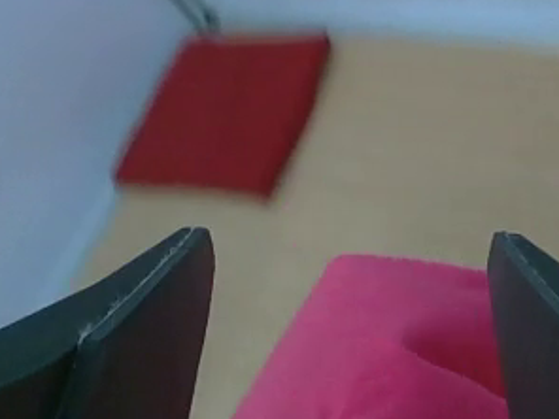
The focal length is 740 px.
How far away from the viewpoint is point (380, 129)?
786 mm

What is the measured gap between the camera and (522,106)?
2.318 ft

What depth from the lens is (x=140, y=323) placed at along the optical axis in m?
0.107

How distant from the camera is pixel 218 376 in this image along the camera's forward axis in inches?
28.58

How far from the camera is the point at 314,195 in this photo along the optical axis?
0.783 meters

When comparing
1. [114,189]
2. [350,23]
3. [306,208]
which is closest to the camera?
[306,208]

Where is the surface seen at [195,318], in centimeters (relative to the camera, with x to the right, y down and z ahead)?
(-1.5, 2.0, 14.0)

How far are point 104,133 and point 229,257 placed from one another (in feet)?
0.889

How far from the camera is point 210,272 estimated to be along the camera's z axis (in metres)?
0.155

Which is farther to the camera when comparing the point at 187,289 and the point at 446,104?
the point at 446,104

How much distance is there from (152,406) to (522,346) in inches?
2.31

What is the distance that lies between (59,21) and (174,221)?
0.271m

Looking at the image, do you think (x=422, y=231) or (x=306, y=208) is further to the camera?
(x=306, y=208)

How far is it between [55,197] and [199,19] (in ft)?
0.992

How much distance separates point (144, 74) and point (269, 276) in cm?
37.0

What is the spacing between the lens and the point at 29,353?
8.7 centimetres

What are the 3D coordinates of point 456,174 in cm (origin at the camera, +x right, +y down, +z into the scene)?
(17.2, -3.4, 70.7)

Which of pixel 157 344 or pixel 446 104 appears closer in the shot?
pixel 157 344

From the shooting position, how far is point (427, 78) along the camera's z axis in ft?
2.589

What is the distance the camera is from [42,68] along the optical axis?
2.873 ft

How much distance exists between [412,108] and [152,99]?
1.257ft

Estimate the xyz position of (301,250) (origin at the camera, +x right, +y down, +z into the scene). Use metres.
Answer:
(0.023, 0.040, 0.754)

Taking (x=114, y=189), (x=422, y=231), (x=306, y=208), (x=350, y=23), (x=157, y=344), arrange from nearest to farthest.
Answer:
(x=157, y=344)
(x=422, y=231)
(x=306, y=208)
(x=350, y=23)
(x=114, y=189)
